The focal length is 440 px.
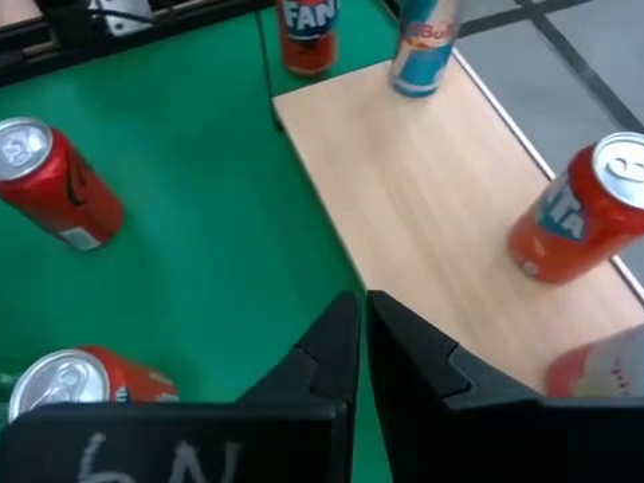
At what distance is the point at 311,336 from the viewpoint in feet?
0.26

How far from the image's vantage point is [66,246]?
0.41m

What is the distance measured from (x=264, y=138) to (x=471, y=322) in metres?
0.28

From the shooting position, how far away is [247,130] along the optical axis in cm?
47.0

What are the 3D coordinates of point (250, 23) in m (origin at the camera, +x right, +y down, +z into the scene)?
(-0.088, -0.269, 0.537)

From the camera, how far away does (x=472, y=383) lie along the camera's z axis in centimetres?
6.3

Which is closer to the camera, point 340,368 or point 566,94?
point 340,368

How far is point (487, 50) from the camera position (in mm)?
1640

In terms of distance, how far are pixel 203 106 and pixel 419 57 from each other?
0.787ft

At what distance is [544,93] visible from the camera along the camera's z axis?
61.02 inches

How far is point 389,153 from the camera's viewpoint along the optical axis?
404mm

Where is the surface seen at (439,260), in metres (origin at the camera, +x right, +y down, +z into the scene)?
(0.097, 0.016, 0.359)

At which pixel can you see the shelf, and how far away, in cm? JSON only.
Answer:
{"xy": [440, 201], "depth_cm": 38.2}

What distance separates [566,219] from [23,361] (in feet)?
1.36

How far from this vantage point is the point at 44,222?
0.35 metres

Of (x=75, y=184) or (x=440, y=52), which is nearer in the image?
(x=75, y=184)

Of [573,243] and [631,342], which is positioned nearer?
[631,342]

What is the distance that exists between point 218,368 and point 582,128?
157.6 cm
